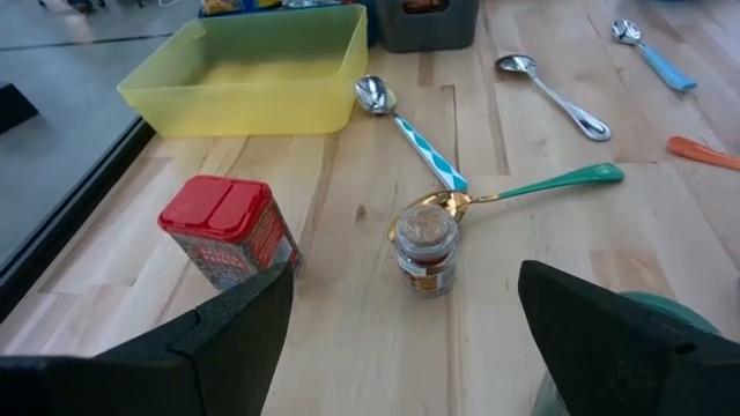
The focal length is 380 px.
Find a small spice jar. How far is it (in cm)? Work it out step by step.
Pixel: (428, 235)
Edge pixels: (397, 250), (456, 250)
Apparent size = 456 − 397 = 59 px
True size ≈ 3.6 cm
Depth = focal length × true size ÷ apparent size = 380 × 3.6 ÷ 59 = 23.2 cm
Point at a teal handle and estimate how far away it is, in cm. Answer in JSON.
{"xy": [599, 173], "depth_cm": 30.0}
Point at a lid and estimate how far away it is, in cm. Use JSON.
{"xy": [212, 212], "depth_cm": 22.8}
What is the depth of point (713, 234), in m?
0.26
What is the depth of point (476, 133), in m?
0.37
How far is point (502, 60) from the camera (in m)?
0.44
